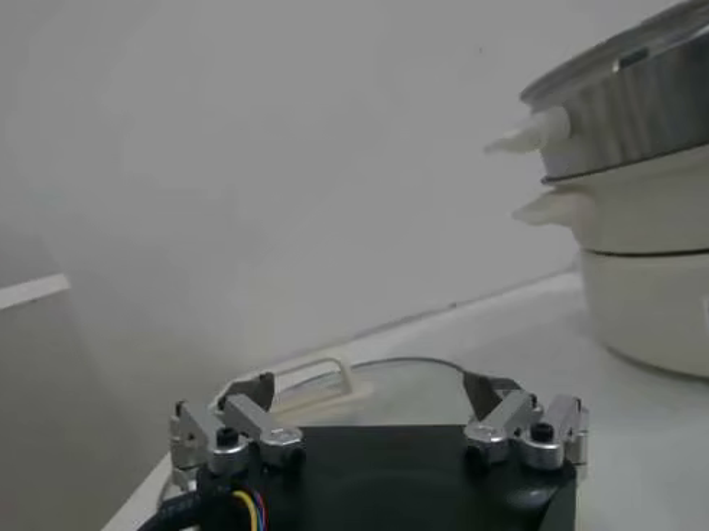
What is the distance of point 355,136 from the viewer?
2.187 feet

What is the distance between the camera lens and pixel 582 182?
321 mm

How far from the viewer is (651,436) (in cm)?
27.2

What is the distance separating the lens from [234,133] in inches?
26.59

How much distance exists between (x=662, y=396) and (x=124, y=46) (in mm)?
743

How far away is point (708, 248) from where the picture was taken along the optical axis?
0.878 ft

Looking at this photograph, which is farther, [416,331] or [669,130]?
[416,331]

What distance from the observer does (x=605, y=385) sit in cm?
34.0

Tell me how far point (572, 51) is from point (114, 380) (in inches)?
32.48

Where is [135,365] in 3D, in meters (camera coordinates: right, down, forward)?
(-0.349, 0.159, 0.741)

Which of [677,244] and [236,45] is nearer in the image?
[677,244]

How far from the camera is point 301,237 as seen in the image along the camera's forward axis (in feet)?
2.274

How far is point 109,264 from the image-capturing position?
0.717 meters

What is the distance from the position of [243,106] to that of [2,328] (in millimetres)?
529

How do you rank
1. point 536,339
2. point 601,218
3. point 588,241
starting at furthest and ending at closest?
point 536,339 → point 588,241 → point 601,218

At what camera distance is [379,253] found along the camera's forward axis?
690 millimetres

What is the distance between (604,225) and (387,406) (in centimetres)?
23.5

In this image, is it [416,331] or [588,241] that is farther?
[416,331]

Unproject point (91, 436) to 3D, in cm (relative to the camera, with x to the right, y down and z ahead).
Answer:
(-43.5, 28.3, 76.6)

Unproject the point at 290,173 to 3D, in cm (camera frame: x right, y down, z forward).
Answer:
(-9.1, -13.0, 68.0)

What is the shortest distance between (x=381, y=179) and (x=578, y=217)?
1.216ft

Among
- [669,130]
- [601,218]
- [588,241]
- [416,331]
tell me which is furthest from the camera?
[416,331]

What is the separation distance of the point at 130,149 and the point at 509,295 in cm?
57.7
